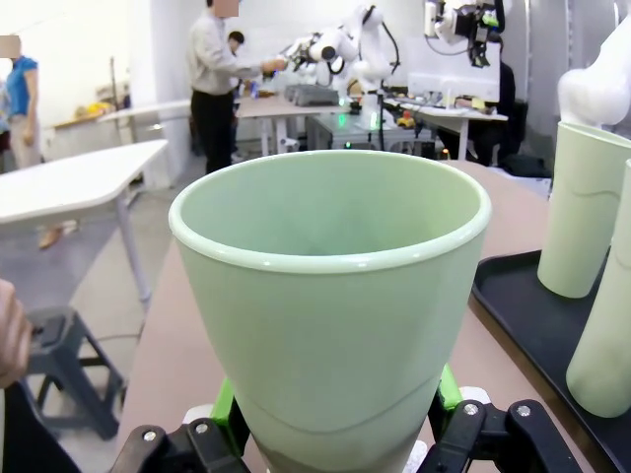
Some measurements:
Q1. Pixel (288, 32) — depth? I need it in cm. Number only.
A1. 416.1

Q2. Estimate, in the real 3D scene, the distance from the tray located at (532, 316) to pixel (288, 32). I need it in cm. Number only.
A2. 483.8

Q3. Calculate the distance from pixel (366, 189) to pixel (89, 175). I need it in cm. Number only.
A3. 90.7

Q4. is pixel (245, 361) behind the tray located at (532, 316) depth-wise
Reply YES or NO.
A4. NO

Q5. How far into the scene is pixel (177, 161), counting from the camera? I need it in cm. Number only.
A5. 350.8

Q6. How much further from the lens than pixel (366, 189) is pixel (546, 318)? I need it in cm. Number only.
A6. 14.6

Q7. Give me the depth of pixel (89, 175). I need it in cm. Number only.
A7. 78.5

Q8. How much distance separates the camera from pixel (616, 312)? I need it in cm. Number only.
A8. 15.0

